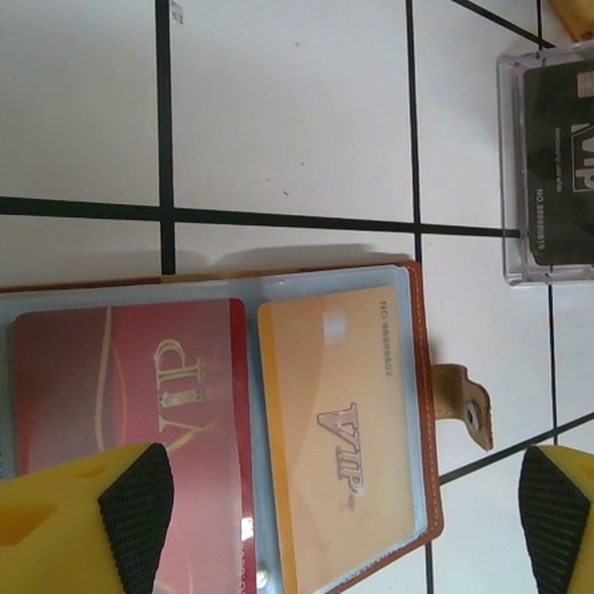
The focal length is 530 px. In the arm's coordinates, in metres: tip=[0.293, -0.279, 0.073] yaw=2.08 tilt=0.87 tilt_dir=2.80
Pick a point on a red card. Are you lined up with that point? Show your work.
Red card: pixel (127, 381)
Going straight down, the gripper lands at: (207, 423)
Offset right in the picture ~ -0.020 m
Offset up in the picture ~ 0.012 m
Picture right, in the arm's axes = (cos(yaw), sin(yaw)) = (cos(2.08), sin(2.08)) = (-0.487, 0.873)
Picture up, in the arm's axes = (-sin(yaw), cos(yaw)) = (-0.873, -0.487)
Move = offset right * picture right + offset up * picture up = -0.020 * (-0.487, 0.873) + 0.012 * (-0.873, -0.487) = (-0.001, -0.023) m
New position = tip + move = (0.293, -0.279) + (-0.001, -0.023) = (0.292, -0.302) m
Distance to move = sqrt((-0.001)**2 + (-0.023)**2) = 0.023 m
Lined up (within 0.02 m)? 0.023 >= 0.02, so no
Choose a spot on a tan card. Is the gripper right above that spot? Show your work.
Tan card: pixel (341, 407)
Going straight down, the gripper lands at: (207, 423)
Offset right in the picture ~ 0.045 m
Offset up in the picture ~ -0.001 m
Picture right, in the arm's axes = (cos(yaw), sin(yaw)) = (cos(2.08), sin(2.08)) = (-0.487, 0.873)
Picture up, in the arm's axes = (-sin(yaw), cos(yaw)) = (-0.873, -0.487)
Move = offset right * picture right + offset up * picture up = 0.045 * (-0.487, 0.873) + (-0.001) * (-0.873, -0.487) = (-0.021, 0.040) m
New position = tip + move = (0.293, -0.279) + (-0.021, 0.040) = (0.272, -0.239) m
Distance to move = sqrt((-0.021)**2 + 0.040**2) = 0.045 m
Lined up (within 0.02 m)? 0.045 >= 0.02, so no
